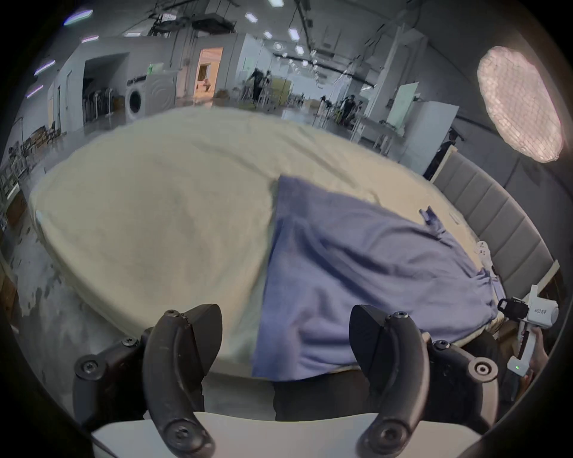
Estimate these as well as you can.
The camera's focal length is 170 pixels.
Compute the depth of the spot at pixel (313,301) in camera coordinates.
16.3 cm
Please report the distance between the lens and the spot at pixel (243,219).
21.5 cm
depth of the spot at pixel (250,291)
15.6 cm
